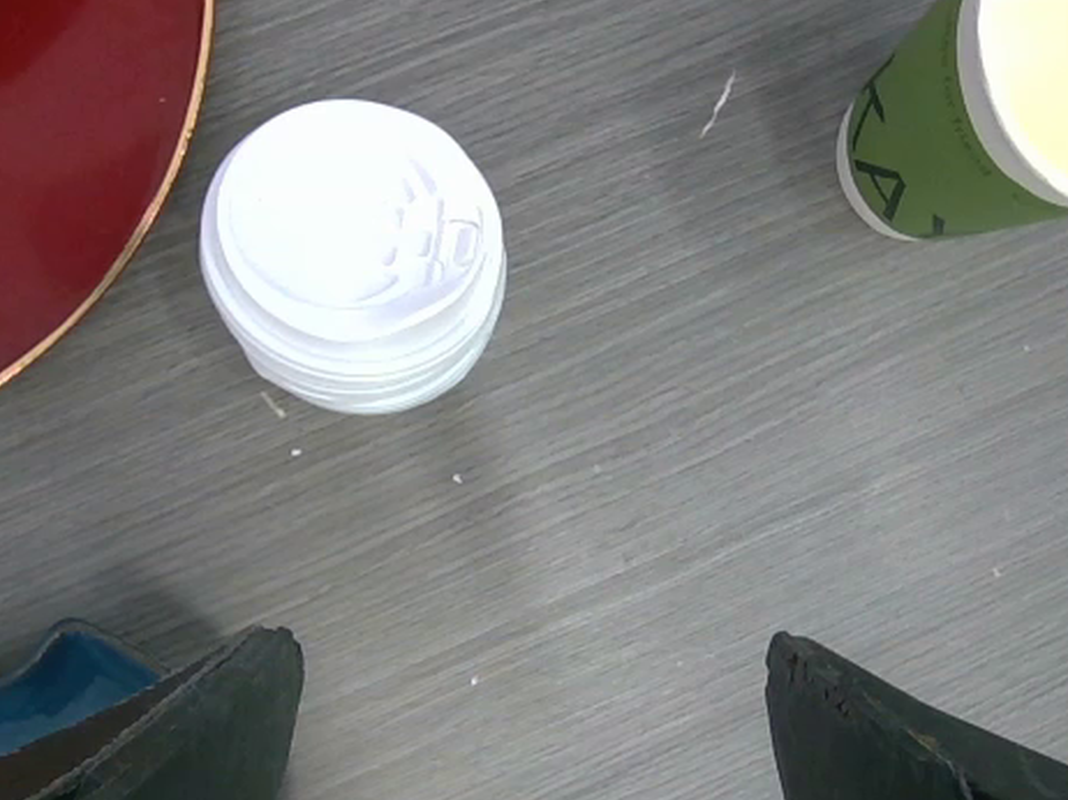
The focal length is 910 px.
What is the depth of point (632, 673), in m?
0.34
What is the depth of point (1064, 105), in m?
0.22
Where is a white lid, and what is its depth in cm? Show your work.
Location: (354, 216)
Edges: (244, 289), (459, 146)
Span in the image = sqrt((459 - 244)^2 + (289 - 146)^2) = 258 px
Physical span ≈ 7.7 cm
Distance = focal length * physical span / span in the image = 910 * 7.7 / 258 = 27.2 cm
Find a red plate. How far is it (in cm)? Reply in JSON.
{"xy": [1, 119], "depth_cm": 28.7}
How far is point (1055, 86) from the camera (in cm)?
21.5
